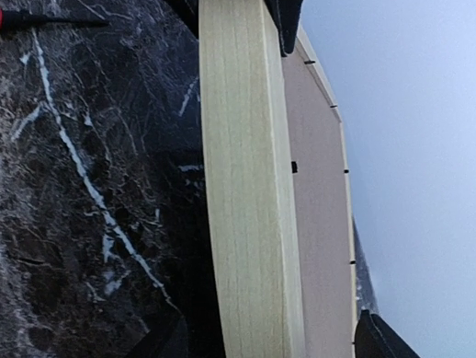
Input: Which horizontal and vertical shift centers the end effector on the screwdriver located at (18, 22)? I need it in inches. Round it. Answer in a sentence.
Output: Go 8 in to the left and 5 in up.
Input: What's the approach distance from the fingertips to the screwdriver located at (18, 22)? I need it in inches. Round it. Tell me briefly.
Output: 5 in from the fingertips.
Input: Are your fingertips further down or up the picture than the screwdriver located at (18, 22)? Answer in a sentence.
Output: The fingertips are further down in the picture.
